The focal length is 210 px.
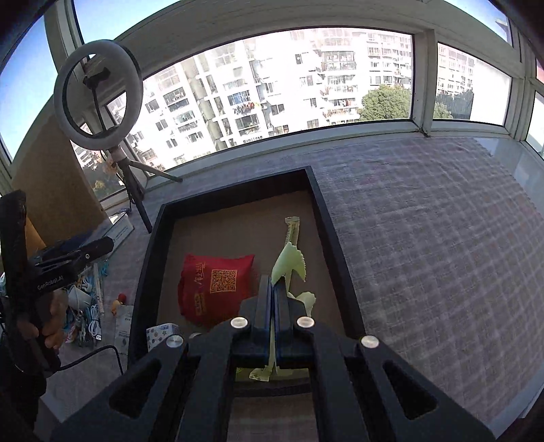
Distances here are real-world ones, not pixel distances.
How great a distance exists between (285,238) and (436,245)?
0.259m

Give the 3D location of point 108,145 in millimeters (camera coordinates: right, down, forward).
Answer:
(-352, -173, 320)

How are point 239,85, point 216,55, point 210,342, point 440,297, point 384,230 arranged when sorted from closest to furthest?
point 210,342 → point 440,297 → point 384,230 → point 216,55 → point 239,85

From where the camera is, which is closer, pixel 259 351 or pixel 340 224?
pixel 259 351

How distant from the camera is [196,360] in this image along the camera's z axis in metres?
0.061

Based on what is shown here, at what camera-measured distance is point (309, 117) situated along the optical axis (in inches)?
19.47

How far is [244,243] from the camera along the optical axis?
0.354 m

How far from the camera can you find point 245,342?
7.2 centimetres

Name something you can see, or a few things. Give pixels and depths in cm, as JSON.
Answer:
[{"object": "cloth", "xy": [289, 264], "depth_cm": 12.6}]

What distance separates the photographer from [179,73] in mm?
360

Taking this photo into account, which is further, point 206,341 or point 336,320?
point 336,320

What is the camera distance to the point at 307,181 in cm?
37.1

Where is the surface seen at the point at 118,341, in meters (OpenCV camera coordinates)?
(-0.285, 0.212, 0.264)

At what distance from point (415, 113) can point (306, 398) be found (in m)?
0.721

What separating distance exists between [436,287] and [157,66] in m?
0.666

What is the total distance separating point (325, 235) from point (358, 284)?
0.279 feet

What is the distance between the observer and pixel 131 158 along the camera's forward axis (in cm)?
48.5

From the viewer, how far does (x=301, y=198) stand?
39.2 centimetres
